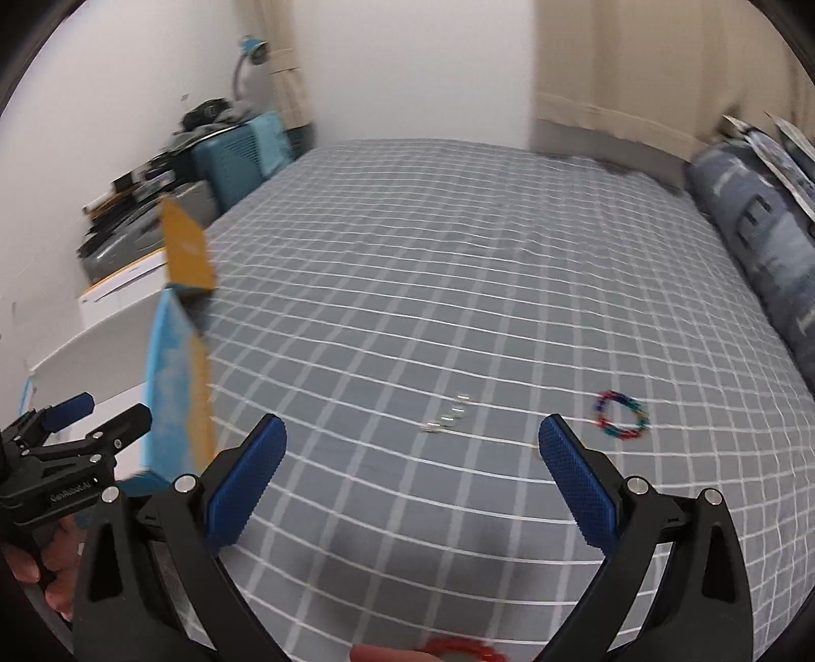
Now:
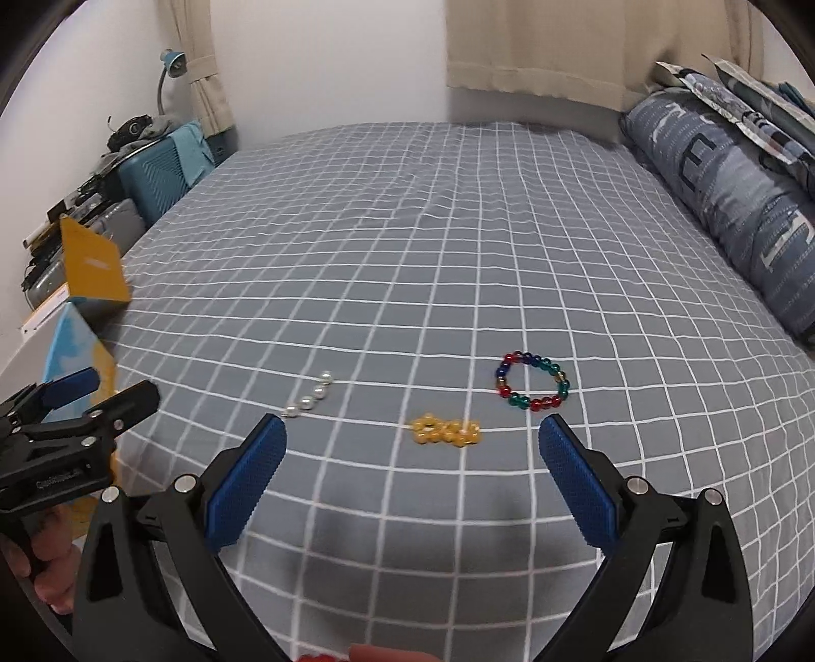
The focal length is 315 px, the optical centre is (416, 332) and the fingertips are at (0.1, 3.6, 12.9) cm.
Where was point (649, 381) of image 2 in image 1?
[701, 424]
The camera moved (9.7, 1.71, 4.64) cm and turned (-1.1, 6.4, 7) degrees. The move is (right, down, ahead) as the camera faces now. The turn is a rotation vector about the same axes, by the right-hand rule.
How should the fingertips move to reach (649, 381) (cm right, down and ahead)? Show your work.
Match in image 1: (701, 424)
Lens distortion: too large to triangulate
Estimated depth ~ 24.0 cm
Right of the camera ~ 22.6 cm
Down from the camera ~ 4.8 cm
From the fingertips = (right, down, depth) - fingertips = (22.6, 4.8, 24.0) - (0.1, 3.6, 12.9) = (22.5, 1.2, 11.1) cm
Would the fingertips close on that exact spot? no
